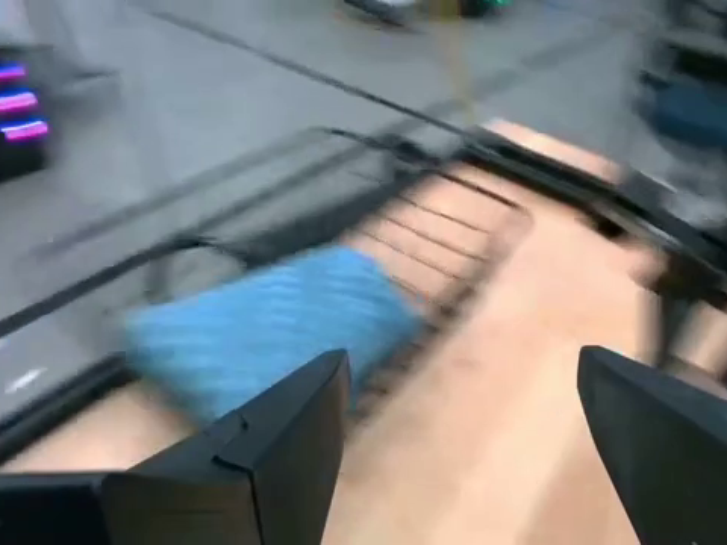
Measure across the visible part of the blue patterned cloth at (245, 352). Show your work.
Actual size ≈ 19.9 cm
Edges: (159, 383), (403, 298)
Size in pixels = √((403 - 159)² + (383 - 298)²) = 258 px
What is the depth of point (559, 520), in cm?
33.9
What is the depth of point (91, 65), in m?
2.720
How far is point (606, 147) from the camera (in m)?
2.832
